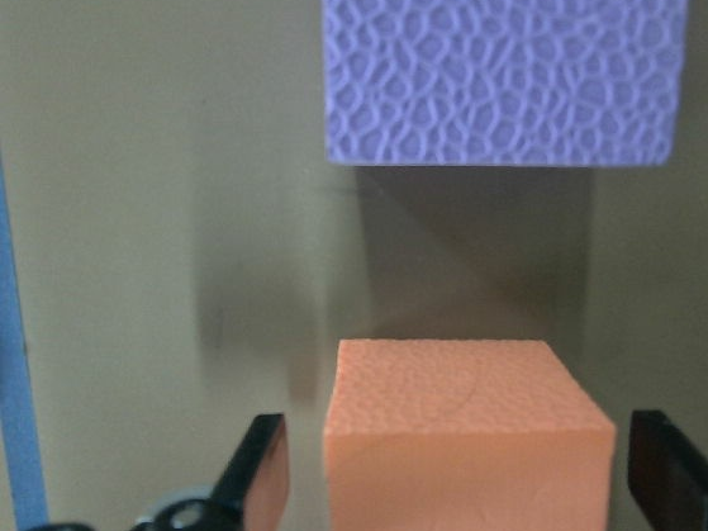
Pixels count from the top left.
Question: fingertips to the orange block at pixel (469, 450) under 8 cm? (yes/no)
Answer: Yes.

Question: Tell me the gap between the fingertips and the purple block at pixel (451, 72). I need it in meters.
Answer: 0.098

